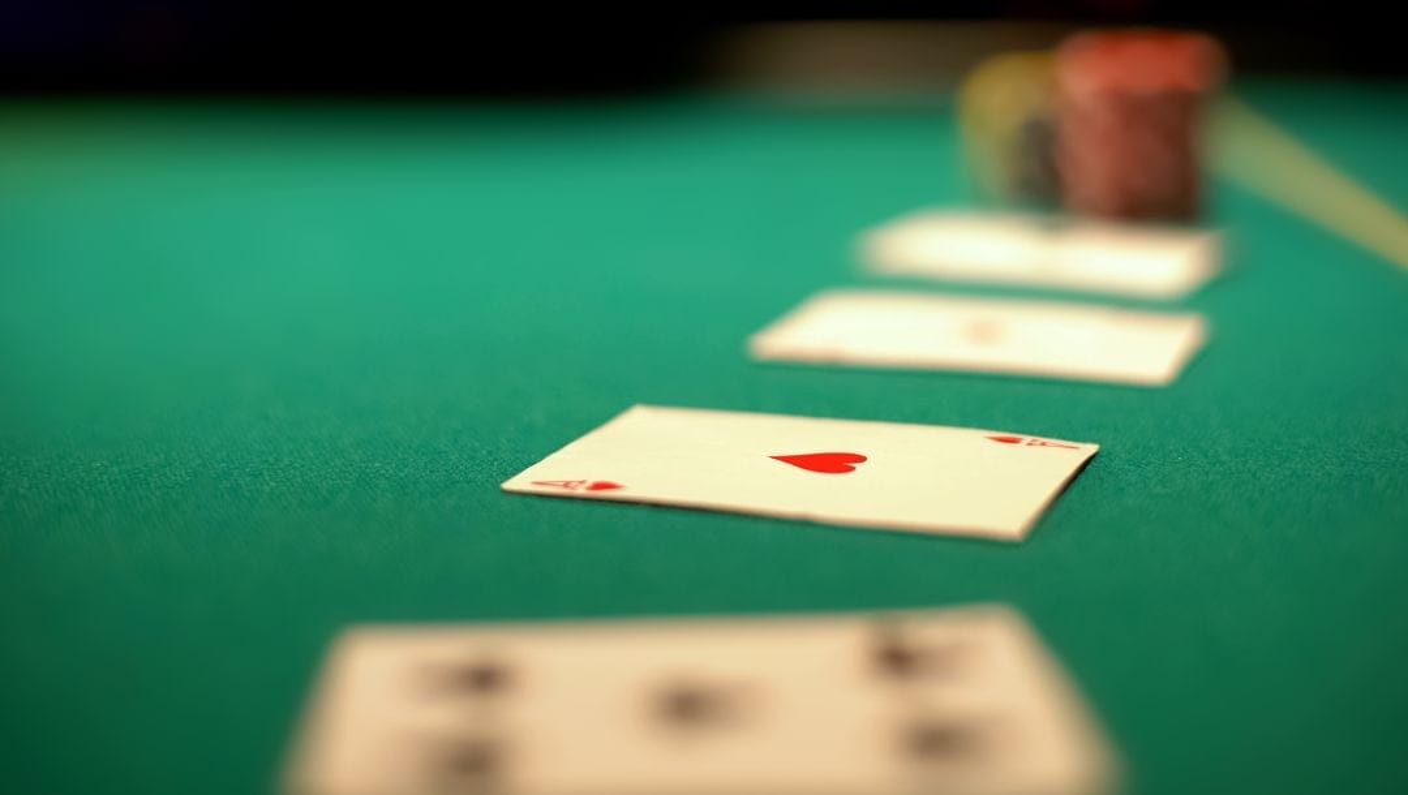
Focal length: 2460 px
What's the grasp width for the stack of poker chips in centimeters? Digits only.
6.0
how long is the thing, the face-up playing card at x=703, y=708
(in centimeters) Digits only.
8.9
between the stack of poker chips and the face-up playing card at x=703, y=708 which is further from camera
stack of poker chips
